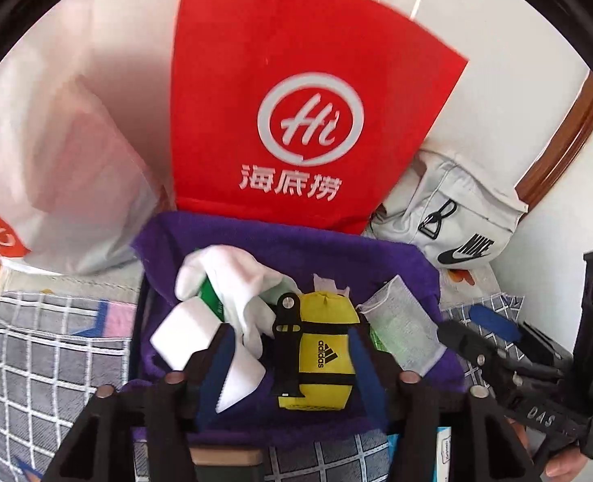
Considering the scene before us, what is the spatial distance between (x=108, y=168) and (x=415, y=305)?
1.107ft

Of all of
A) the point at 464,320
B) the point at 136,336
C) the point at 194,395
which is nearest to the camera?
the point at 194,395

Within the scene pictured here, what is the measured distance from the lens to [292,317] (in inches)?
8.37

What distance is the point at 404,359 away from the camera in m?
0.220

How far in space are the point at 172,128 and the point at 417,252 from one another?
321 mm

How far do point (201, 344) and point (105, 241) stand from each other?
0.449ft

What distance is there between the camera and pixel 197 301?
16.8 centimetres

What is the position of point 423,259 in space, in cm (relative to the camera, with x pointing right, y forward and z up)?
(17.5, 31.2, -2.2)

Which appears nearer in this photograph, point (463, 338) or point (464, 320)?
point (463, 338)

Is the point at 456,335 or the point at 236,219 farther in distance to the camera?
the point at 236,219

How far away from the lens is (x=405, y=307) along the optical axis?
0.252 m

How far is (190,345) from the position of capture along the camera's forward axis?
0.495ft

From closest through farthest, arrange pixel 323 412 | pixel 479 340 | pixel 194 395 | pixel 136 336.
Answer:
pixel 194 395 < pixel 479 340 < pixel 136 336 < pixel 323 412

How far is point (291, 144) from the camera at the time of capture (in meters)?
0.198

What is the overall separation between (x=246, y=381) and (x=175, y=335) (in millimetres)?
60

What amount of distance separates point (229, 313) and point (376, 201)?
0.193 meters

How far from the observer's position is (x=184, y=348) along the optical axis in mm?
151

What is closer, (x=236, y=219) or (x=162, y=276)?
(x=162, y=276)

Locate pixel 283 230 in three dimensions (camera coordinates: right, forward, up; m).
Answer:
(-0.014, 0.269, 0.011)

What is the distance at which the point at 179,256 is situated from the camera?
0.234m

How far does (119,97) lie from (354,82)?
0.855 ft

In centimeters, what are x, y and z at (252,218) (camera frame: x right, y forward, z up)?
(-4.7, 26.4, 2.5)

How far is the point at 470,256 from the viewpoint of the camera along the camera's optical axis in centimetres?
34.4
